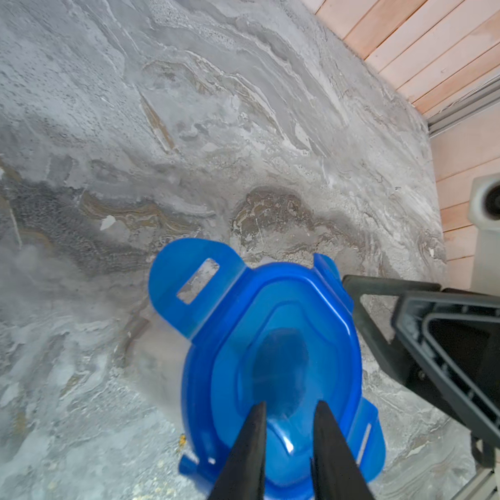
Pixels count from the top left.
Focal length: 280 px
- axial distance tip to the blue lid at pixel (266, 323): 2.8 centimeters
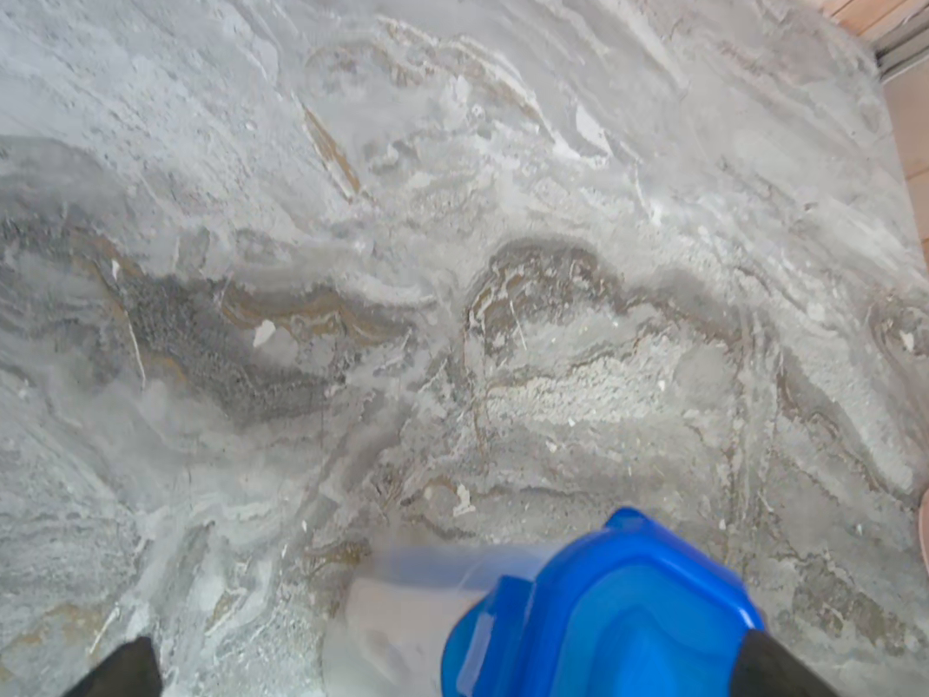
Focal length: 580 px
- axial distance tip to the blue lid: 1.8 centimeters
